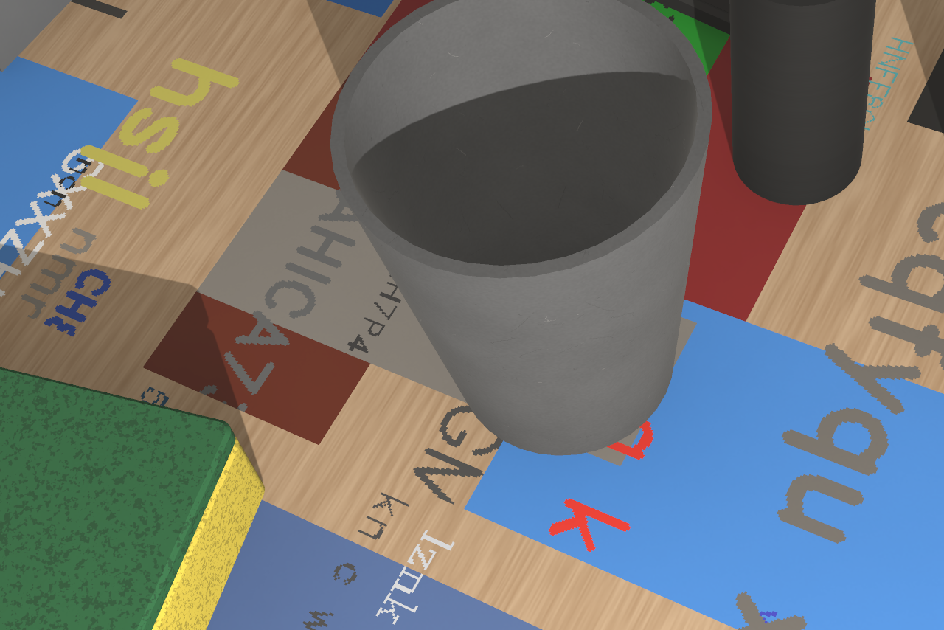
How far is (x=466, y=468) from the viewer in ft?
1.338

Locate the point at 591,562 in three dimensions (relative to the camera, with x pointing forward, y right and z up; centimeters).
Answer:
(38.9, 2.9, -6.0)

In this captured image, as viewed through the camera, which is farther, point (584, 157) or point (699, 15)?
point (699, 15)

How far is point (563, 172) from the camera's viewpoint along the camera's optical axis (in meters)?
0.401

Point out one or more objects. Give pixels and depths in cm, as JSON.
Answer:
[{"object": "cup", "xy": [535, 182], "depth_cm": 40.4}]

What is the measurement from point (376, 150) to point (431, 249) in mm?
41

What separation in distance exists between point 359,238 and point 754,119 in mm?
114

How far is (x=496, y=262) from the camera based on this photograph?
1.379 feet

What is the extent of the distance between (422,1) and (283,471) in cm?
16.2

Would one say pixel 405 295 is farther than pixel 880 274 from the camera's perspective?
No

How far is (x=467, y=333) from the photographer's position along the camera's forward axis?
13.64 inches

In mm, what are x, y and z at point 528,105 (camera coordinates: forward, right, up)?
(384, 13, 50)

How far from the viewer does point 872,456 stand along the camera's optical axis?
0.393 m

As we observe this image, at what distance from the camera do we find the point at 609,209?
0.406 meters

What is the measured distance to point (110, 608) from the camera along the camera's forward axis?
363 millimetres

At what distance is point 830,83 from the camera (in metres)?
0.394

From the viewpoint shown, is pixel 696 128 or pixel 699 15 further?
pixel 699 15

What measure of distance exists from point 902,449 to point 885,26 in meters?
0.136
